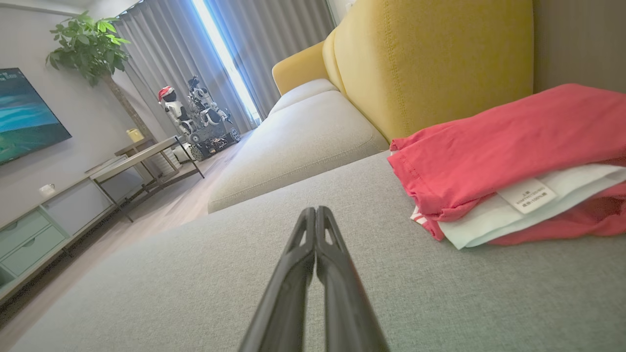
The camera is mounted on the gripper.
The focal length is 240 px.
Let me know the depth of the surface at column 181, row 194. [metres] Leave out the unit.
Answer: 2.22
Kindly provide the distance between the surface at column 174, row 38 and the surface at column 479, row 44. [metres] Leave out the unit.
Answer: 4.01
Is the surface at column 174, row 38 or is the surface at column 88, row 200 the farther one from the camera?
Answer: surface at column 174, row 38
